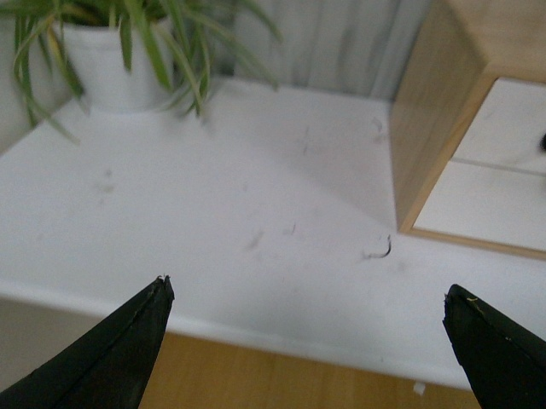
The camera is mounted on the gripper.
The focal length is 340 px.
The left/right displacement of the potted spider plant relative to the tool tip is 16 cm to the left.
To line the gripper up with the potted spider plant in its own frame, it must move 4 cm up.
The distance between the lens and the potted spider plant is 45 cm.
